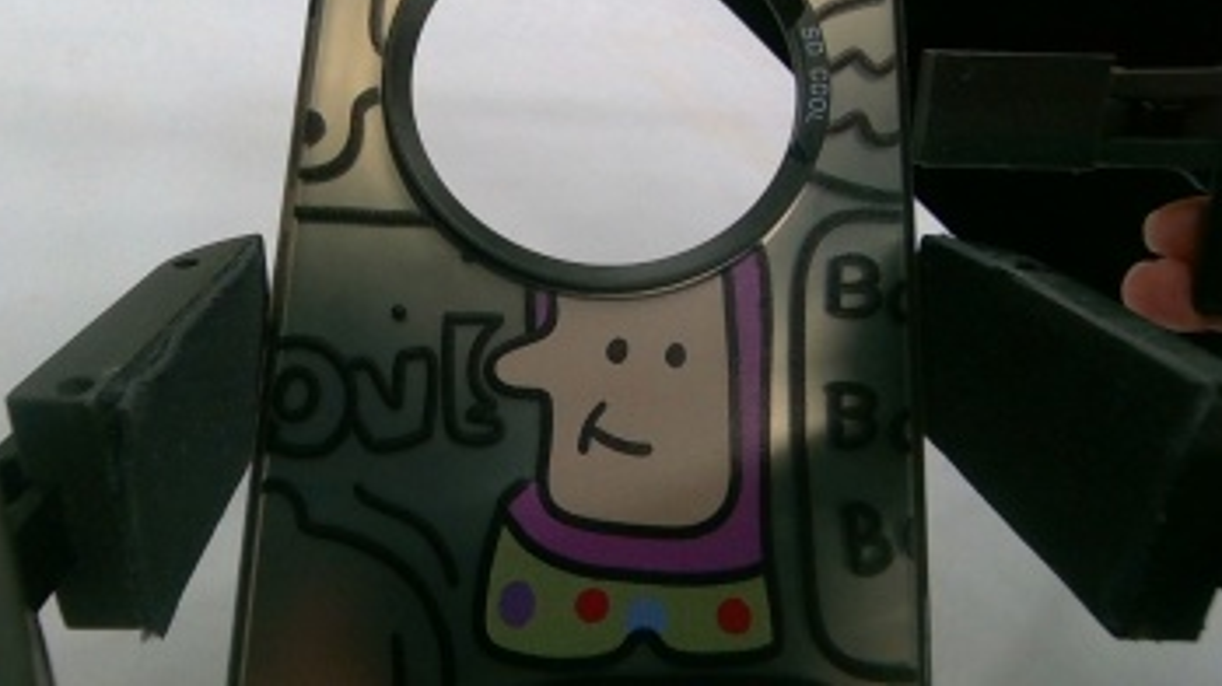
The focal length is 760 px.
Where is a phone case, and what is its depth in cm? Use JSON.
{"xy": [586, 484], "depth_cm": 8.3}
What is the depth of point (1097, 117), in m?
0.159
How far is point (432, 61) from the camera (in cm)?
28.9
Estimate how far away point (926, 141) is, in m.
0.169
